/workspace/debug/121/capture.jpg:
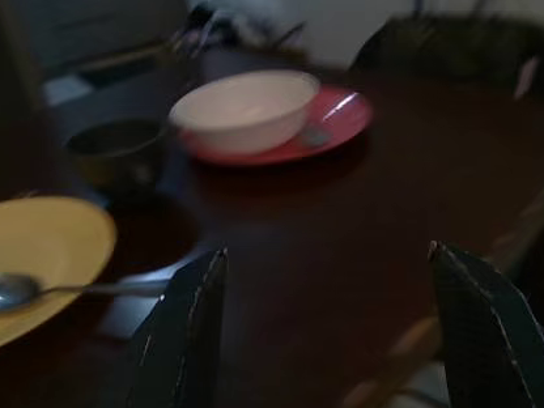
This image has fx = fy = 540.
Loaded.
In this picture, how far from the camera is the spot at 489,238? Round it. Close to 0.41 metres.
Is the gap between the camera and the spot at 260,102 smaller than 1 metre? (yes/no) yes
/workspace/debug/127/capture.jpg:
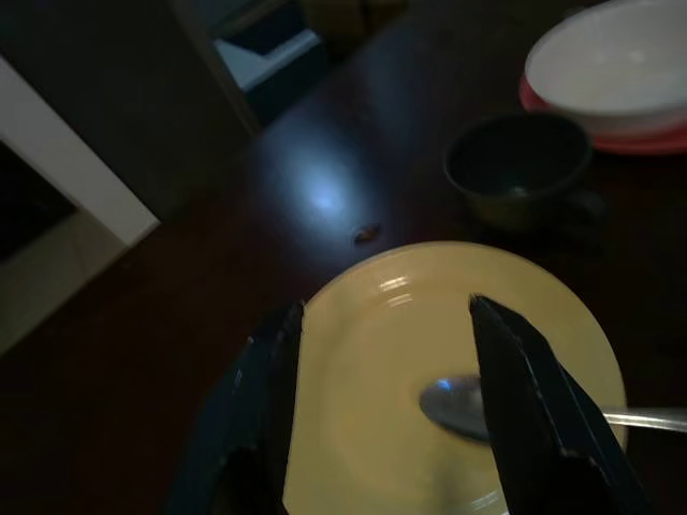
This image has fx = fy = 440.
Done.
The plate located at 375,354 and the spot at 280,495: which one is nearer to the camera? The spot at 280,495 is closer to the camera.
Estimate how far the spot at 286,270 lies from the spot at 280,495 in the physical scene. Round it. I'd say 0.33 metres.
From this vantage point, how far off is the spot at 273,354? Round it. The depth is 0.08 metres.
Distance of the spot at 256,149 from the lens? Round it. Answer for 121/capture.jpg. Maybe 0.57 metres.
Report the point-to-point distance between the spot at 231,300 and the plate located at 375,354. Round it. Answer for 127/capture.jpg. Around 0.16 metres.
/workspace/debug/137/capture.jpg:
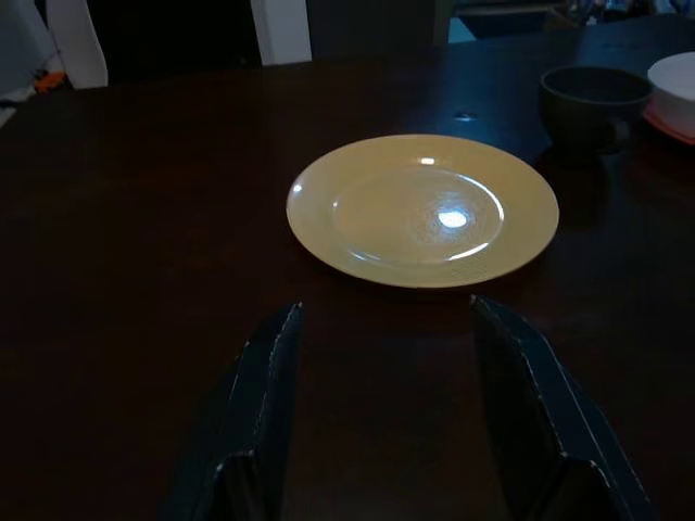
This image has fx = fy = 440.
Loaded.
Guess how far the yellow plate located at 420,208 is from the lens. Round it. I'd estimate 0.36 metres.
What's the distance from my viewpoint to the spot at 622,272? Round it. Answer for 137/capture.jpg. Roughly 0.31 metres from the viewpoint.
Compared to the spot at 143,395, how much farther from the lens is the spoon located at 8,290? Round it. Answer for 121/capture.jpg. Around 0.32 metres deeper.
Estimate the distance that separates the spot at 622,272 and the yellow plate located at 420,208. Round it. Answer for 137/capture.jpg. ~0.15 metres
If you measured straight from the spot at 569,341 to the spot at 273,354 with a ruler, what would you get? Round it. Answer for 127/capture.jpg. That's roughly 0.23 metres.
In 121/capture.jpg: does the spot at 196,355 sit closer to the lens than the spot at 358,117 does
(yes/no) yes
